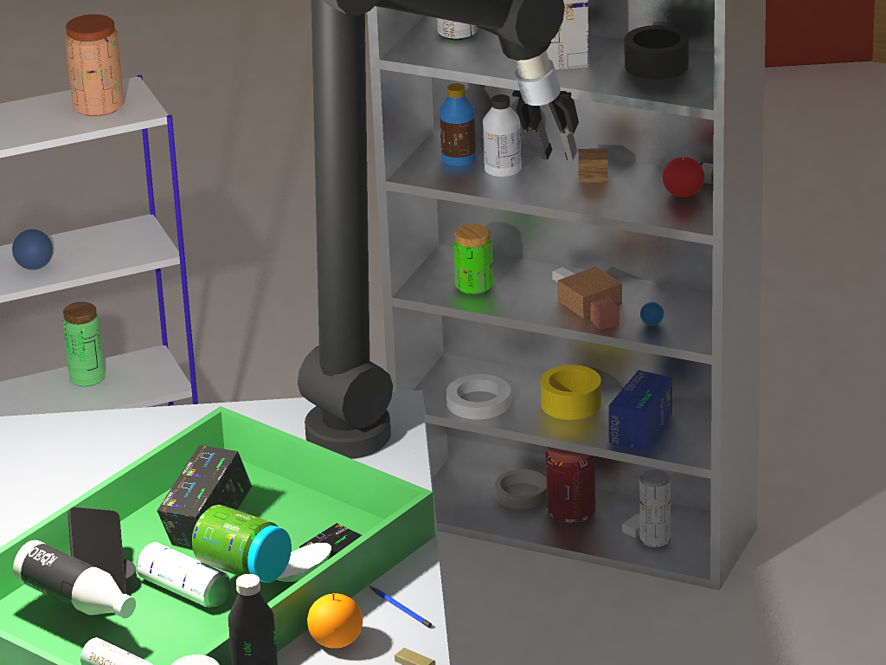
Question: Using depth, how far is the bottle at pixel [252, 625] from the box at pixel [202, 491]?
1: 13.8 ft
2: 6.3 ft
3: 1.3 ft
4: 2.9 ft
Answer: 3

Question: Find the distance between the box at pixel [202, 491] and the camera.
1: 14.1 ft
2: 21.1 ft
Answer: 1

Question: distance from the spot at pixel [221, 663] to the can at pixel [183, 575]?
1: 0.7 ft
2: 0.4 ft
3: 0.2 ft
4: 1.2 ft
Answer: 1

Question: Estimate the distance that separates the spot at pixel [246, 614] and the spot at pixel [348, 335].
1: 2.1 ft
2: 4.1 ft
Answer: 1

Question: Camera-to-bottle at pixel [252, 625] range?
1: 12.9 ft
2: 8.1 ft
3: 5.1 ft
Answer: 1

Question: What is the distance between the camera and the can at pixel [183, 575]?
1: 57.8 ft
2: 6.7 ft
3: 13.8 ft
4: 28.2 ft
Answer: 3

